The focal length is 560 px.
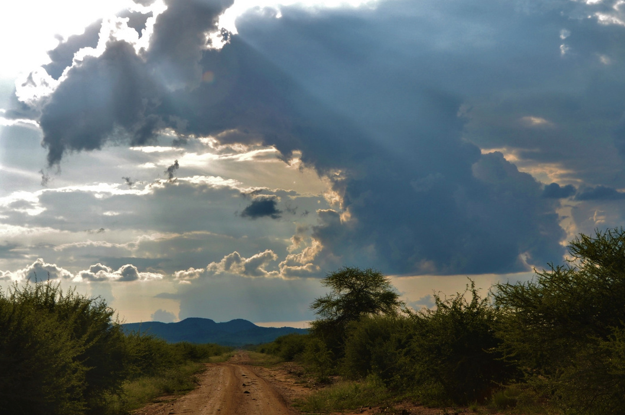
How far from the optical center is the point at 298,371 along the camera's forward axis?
172 feet

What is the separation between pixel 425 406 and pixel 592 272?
997 centimetres

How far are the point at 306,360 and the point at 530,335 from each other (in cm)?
4154

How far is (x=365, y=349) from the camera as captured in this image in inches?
1313

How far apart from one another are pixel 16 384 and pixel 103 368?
8606 mm

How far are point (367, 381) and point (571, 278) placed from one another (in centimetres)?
1684

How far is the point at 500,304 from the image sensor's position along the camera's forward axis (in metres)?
17.0

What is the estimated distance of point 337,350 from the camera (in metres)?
45.7

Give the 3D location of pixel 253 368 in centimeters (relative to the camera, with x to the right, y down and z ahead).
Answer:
(-609, 1667, 5822)

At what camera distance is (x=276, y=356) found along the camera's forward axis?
80.5 m

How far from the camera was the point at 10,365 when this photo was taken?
14.3 meters

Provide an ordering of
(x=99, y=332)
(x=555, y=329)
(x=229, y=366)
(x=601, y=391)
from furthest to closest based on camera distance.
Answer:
(x=229, y=366)
(x=99, y=332)
(x=555, y=329)
(x=601, y=391)

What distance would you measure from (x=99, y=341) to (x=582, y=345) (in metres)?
17.8

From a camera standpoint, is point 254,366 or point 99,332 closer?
point 99,332

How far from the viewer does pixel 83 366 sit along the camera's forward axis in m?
21.0

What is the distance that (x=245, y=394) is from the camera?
2836 cm

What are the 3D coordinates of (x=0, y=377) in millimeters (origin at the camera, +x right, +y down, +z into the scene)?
(-7521, 4105, 13751)

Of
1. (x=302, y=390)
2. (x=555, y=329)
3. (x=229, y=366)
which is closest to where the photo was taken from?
(x=555, y=329)

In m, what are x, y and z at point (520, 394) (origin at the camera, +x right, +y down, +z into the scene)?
(6.99, 6.28, 18.72)

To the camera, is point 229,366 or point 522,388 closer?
point 522,388

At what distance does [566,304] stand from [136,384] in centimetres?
2471

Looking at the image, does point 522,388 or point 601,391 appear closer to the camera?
point 601,391

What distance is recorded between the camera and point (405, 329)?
1131 inches
